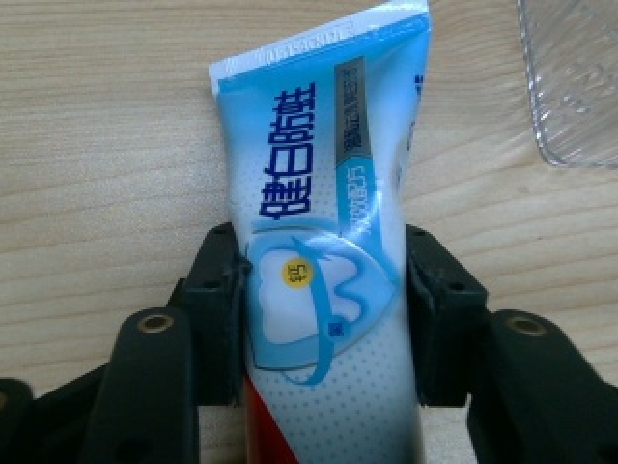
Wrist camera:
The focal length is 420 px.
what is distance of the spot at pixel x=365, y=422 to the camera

7.7cm

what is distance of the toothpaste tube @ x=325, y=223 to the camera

8.6cm

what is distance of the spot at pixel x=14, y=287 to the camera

10.4cm

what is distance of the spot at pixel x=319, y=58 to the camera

10.2cm

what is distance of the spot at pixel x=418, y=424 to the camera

7.2cm

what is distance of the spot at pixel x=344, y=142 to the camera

9.3cm

